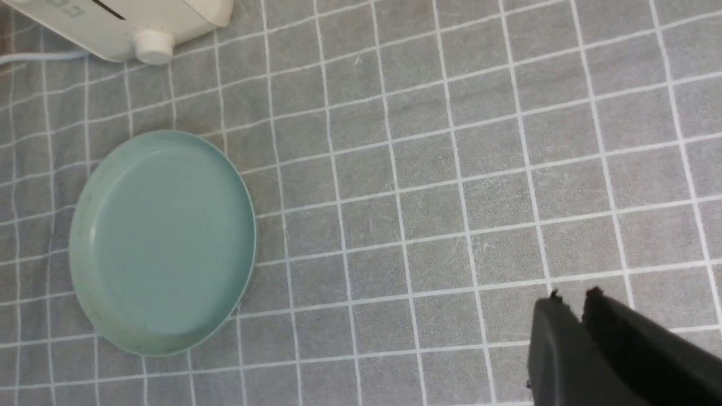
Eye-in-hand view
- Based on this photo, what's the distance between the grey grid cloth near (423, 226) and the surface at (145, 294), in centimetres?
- 25.4 cm
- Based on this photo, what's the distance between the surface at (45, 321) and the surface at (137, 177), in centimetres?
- 16.4 cm
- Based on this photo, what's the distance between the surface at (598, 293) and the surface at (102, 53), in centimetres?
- 43.7 cm
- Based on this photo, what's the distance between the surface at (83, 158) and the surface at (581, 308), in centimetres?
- 45.9 cm
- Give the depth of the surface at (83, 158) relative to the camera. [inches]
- 19.5 in
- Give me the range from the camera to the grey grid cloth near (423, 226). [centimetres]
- 38.7 cm
